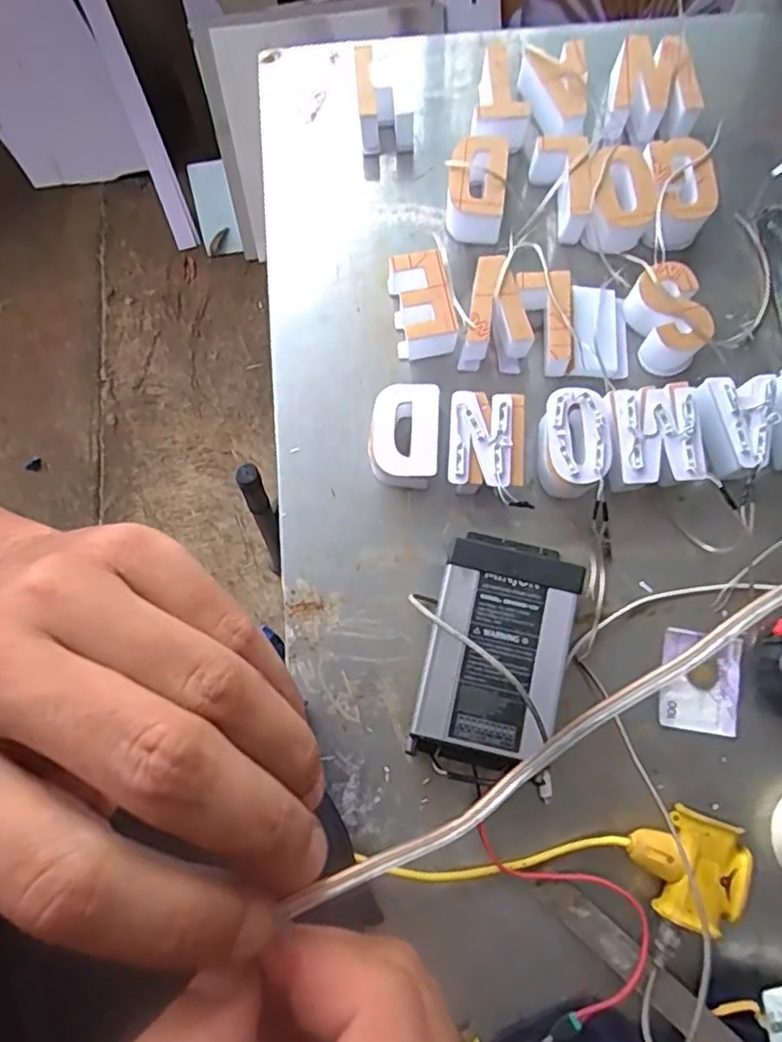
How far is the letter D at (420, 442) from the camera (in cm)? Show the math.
Edge pixels: (404, 383), (405, 488)
Real size ≈ 9.2 cm
Apparent size = √((405 − 404)² + (488 − 383)²) = 105 px
Focal length ≈ 650 px
Distance = focal length × real size ÷ apparent size = 650 × 9.2 ÷ 105 = 57.0 cm
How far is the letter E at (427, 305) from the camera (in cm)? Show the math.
Edge pixels: (415, 251), (431, 358)
Real size ≈ 9.9 cm
Apparent size = √((431 − 415)² + (358 − 251)²) = 108 px
Distance = focal length × real size ÷ apparent size = 650 × 9.9 ÷ 108 = 59.6 cm
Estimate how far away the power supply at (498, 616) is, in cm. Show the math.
Edge pixels: (521, 543), (473, 766)
Real size ≈ 18.8 cm
Apparent size = √((521 − 473)² + (766 − 543)²) = 228 px
Distance = focal length × real size ÷ apparent size = 650 × 18.8 ÷ 228 = 53.6 cm
